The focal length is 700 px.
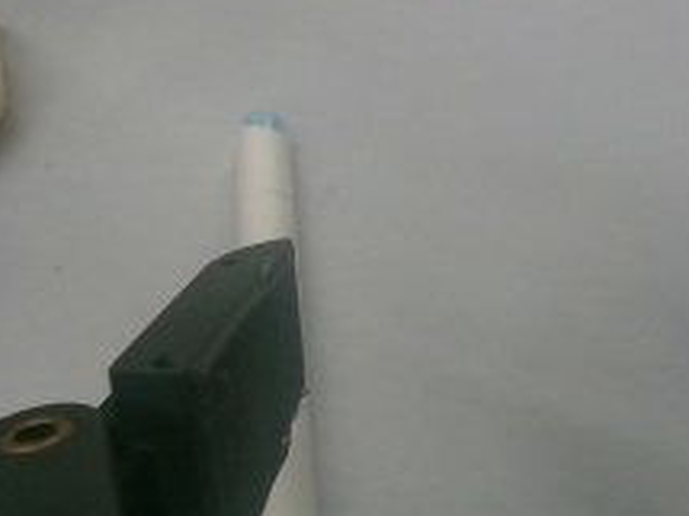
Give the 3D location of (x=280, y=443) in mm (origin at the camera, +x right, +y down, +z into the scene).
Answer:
(-8, 25, 94)

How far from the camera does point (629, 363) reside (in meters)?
0.135

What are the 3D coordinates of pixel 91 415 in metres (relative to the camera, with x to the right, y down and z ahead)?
(-0.025, 0.016, 0.076)

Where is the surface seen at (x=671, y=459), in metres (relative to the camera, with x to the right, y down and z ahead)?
(0.062, 0.039, 0.123)

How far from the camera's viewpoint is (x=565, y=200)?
0.528 ft

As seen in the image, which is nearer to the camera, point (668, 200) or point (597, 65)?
point (668, 200)

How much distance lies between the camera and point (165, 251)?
0.175 meters

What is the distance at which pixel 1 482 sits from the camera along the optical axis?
0.067 metres

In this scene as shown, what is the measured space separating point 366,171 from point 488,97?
39 millimetres

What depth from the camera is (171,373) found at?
0.238 feet

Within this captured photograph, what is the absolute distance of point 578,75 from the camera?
0.599ft

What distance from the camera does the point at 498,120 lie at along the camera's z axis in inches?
7.03

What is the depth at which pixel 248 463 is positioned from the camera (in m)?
0.083

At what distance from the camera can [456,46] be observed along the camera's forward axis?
7.75 inches

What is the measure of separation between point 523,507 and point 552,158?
0.086 metres

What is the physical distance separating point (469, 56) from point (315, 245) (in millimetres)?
73

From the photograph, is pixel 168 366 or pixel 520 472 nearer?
pixel 168 366

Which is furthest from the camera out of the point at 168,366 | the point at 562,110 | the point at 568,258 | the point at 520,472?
the point at 562,110

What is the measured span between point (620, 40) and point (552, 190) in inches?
2.28

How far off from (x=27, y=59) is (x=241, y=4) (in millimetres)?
64

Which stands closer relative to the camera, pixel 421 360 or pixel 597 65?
pixel 421 360

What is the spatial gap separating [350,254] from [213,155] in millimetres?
50

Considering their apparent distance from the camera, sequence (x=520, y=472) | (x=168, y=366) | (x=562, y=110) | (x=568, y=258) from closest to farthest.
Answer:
(x=168, y=366)
(x=520, y=472)
(x=568, y=258)
(x=562, y=110)
